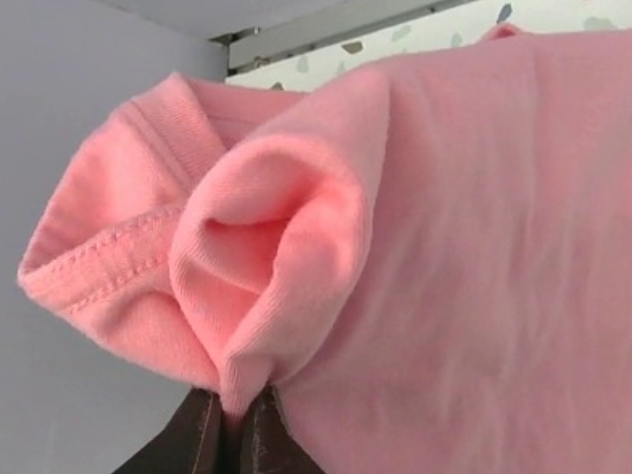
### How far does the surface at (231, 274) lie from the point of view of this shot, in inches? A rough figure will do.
5 in

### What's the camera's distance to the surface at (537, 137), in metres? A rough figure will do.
0.23 m

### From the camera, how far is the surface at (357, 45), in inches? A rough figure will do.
17 in

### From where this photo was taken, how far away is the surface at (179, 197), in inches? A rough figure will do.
5 in

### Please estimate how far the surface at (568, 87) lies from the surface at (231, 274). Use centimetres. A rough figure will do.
18 cm

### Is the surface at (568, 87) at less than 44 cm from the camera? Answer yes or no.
Yes

